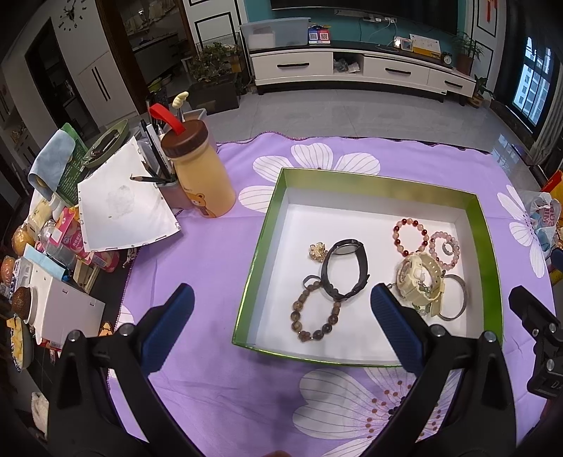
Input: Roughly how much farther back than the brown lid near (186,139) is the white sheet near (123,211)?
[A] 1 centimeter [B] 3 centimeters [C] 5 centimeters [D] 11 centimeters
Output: C
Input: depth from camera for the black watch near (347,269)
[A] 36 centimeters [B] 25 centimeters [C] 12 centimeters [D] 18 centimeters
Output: B
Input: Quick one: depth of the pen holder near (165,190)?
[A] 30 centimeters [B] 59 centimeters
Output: A
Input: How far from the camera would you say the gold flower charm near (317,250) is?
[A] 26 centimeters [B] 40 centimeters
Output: A
